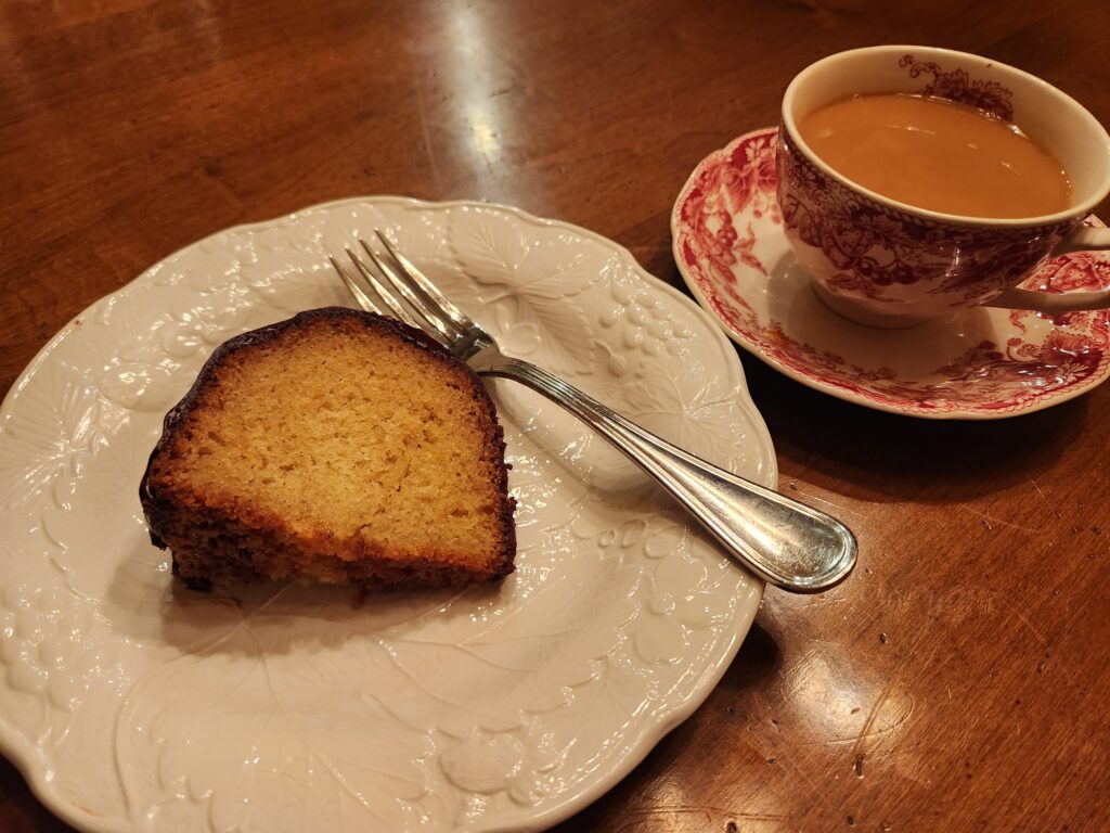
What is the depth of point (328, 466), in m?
0.250
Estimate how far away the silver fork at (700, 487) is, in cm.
23.7
